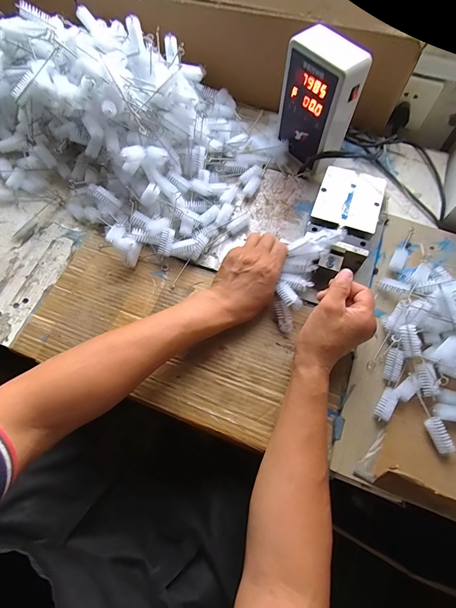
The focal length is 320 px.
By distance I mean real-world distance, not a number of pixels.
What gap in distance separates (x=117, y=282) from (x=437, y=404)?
470mm

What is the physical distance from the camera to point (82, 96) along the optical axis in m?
0.45

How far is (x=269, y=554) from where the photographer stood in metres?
0.32

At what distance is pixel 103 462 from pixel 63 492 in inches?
2.51

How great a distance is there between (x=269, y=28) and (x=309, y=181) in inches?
9.71

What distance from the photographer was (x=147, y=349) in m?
0.36

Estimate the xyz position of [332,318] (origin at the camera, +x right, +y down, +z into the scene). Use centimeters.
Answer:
(12.3, 1.7, 37.9)

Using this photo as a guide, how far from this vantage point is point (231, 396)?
42.7cm

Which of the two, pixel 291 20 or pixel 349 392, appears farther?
pixel 291 20

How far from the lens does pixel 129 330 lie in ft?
1.21

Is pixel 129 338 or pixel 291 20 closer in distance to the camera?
pixel 129 338

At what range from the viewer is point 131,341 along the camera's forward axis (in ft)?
1.18

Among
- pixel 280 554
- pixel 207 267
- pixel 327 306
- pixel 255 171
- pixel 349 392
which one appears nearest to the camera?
pixel 280 554

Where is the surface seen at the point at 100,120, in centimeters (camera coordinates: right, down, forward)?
(-19.6, -28.2, 49.5)

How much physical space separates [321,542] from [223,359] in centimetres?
22.5

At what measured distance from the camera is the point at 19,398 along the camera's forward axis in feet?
0.94

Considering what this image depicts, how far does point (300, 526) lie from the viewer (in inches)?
12.48

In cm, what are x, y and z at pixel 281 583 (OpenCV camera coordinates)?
(5.0, 25.9, 29.8)

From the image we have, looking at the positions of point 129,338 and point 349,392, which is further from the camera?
point 349,392

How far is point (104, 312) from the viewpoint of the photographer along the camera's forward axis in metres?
0.48

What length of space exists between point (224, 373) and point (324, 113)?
1.356ft

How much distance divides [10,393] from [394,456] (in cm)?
42.7

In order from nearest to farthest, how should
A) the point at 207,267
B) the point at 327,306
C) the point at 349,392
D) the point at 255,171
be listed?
the point at 327,306, the point at 349,392, the point at 207,267, the point at 255,171
